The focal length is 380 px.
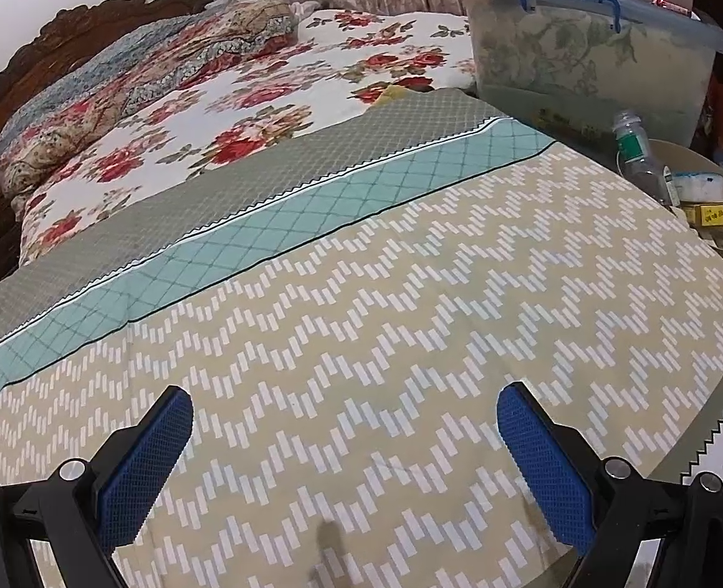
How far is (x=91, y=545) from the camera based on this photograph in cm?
3.9

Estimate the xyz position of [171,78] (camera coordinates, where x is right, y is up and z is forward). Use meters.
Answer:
(-0.692, 0.790, 1.117)

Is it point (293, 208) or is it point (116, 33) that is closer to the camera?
point (293, 208)

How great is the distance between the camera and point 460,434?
7.23 inches

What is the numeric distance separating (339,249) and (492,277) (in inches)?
4.61

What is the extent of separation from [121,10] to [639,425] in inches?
99.51

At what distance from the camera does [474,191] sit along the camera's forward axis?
325mm

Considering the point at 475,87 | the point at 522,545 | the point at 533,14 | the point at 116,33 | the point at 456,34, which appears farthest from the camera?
the point at 116,33

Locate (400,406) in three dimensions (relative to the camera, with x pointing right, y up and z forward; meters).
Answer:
(0.021, -0.060, 0.199)

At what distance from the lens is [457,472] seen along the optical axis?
170 mm

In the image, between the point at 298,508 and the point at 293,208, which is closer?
the point at 298,508

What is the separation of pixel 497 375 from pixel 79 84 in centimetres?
201.4

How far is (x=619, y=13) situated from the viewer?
299 mm

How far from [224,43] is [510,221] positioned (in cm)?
142.6

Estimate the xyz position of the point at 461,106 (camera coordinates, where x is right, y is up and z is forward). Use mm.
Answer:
(137, 252, 460)

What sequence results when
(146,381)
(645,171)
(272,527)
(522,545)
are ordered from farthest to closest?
(645,171)
(146,381)
(272,527)
(522,545)

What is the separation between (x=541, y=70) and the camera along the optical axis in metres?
0.480

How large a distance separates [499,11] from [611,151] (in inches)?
11.16

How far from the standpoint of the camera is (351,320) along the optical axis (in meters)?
0.243

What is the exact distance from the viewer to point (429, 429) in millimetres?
188

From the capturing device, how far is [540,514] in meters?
0.148

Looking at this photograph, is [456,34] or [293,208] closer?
[293,208]

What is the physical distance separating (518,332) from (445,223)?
0.376ft
